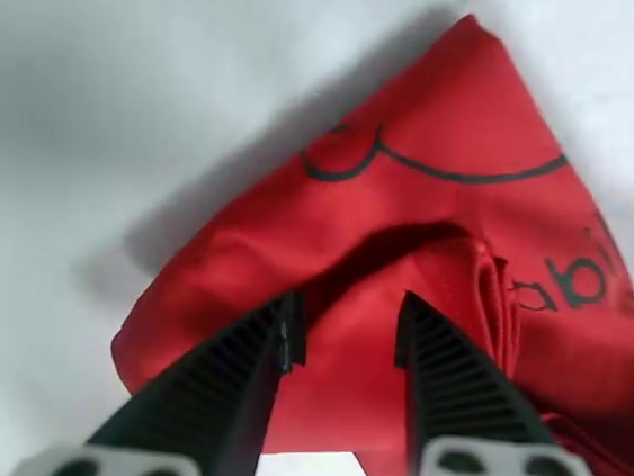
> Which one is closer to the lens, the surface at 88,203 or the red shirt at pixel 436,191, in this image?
the red shirt at pixel 436,191
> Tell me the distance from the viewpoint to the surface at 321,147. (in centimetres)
approximately 14.1 cm
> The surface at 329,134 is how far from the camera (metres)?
approximately 0.145 m
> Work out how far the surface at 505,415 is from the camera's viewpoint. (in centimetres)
approximately 8.9 cm
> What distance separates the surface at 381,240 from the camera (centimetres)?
approximately 14.7 cm
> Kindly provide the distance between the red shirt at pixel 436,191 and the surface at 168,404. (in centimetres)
approximately 8.9 cm
